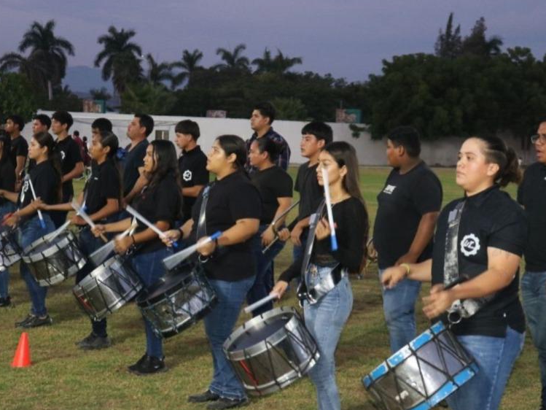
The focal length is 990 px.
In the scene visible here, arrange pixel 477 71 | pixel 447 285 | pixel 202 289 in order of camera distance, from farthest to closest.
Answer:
pixel 477 71
pixel 202 289
pixel 447 285

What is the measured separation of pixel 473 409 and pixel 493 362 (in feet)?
0.80

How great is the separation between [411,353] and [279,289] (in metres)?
1.35

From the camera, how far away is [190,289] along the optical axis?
6.73m

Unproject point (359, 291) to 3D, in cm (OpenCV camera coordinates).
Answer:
(110, 111, 1266)

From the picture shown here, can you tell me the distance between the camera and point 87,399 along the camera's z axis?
722cm

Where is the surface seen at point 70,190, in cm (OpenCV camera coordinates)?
(-252, -19, 1216)

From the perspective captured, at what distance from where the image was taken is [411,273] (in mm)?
5369

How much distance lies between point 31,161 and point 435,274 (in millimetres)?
6822

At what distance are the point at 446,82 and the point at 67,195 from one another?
198ft

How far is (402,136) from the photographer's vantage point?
7.14m

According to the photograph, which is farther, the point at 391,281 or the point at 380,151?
the point at 380,151

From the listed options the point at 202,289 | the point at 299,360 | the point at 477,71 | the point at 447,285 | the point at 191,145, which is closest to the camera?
the point at 447,285

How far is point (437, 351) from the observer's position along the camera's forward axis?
464cm

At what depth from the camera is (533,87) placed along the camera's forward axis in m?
70.4

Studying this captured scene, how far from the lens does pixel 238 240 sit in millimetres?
6720

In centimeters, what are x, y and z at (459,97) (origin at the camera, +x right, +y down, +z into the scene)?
(1293, -745, 6930)

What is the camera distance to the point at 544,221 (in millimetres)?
6622

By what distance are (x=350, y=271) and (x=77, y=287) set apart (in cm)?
301

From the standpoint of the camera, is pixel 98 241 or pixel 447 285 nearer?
pixel 447 285

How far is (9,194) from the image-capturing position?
34.5 feet

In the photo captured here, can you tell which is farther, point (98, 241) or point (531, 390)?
point (98, 241)

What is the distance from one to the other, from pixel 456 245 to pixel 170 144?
3.80 metres
